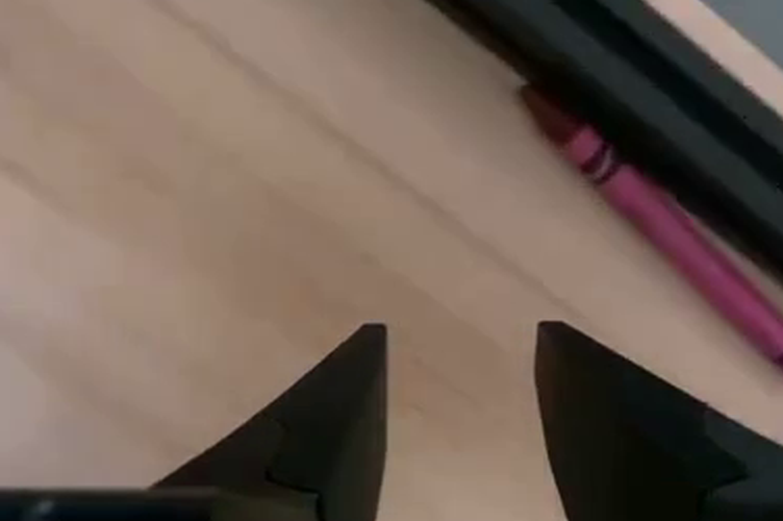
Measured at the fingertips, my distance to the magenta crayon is 6.5 centimetres.
